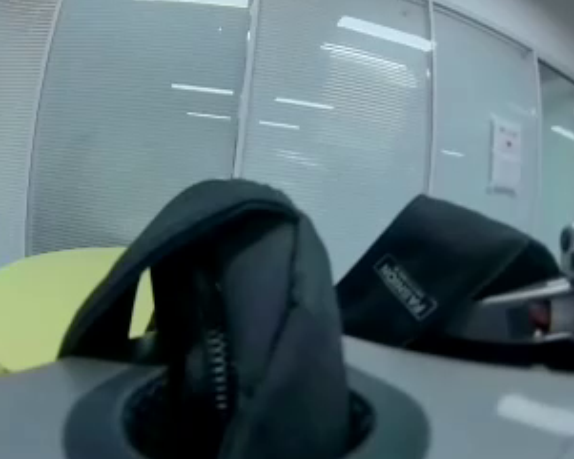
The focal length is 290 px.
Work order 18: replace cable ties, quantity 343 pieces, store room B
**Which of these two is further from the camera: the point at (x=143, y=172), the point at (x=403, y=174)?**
point at (x=403, y=174)

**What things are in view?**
Black fabric items, a yellow-green rounded object, glass panels, a posted sign

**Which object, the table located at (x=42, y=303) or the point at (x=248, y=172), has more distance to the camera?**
point at (x=248, y=172)

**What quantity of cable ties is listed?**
The work order lists 343 pieces.

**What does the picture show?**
Black fabric items, one with a zipper and one with a label, sit on a grey surface in front of glass partition panels.

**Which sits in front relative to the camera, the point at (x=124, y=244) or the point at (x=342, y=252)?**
point at (x=124, y=244)

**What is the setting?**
An indoor room with glass partitions

